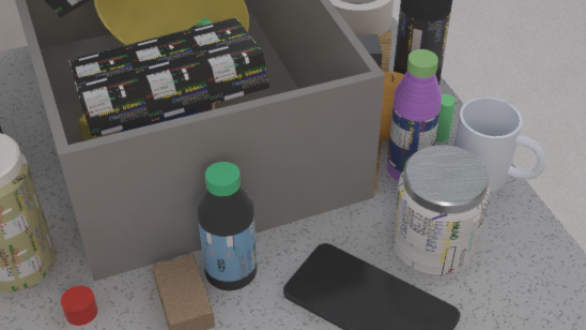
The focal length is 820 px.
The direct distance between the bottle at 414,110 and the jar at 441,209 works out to 129 millimetres.
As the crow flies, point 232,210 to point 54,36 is 465 millimetres.
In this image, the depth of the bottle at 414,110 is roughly 831 millimetres.
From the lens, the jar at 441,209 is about 747 millimetres away.
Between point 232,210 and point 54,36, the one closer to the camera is point 232,210.
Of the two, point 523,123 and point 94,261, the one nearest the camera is point 94,261.
